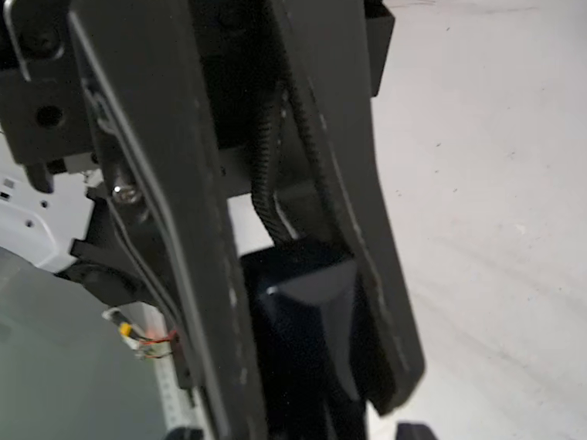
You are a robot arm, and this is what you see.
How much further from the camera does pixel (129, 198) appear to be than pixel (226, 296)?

The depth offset of pixel (129, 198) relative to pixel (226, 296) is 3.0cm.

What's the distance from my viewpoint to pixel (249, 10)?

From where the picture was taken, pixel (249, 10) is about 10.5cm away.

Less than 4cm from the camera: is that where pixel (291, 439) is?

no

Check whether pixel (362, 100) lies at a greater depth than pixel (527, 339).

no

